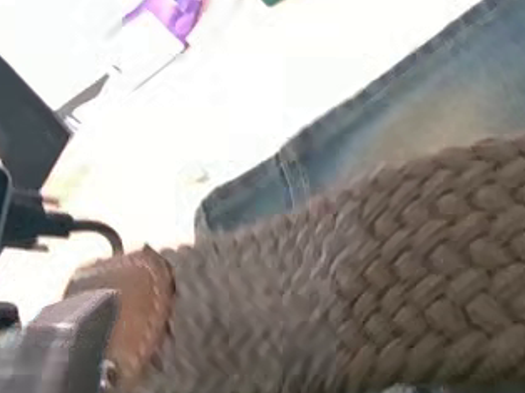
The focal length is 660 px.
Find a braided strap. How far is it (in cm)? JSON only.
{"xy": [482, 258], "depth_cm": 7.7}
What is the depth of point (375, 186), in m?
0.093
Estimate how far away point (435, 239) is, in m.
0.081
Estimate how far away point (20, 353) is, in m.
0.081
